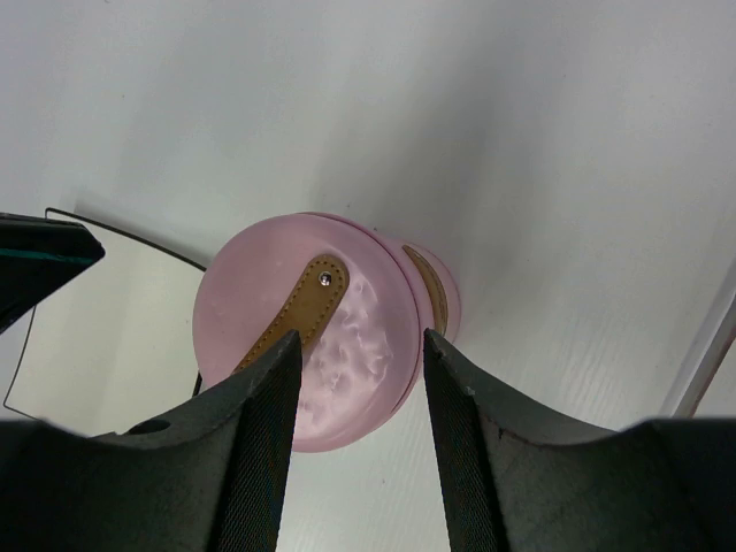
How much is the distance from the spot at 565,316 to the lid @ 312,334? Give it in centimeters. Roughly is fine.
About 20 cm.
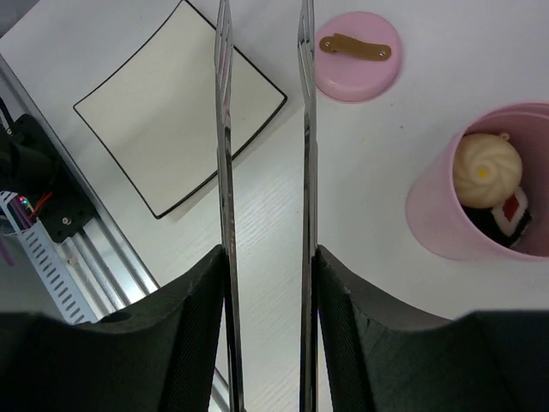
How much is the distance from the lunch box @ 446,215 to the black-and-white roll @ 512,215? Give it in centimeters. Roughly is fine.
About 8 cm.
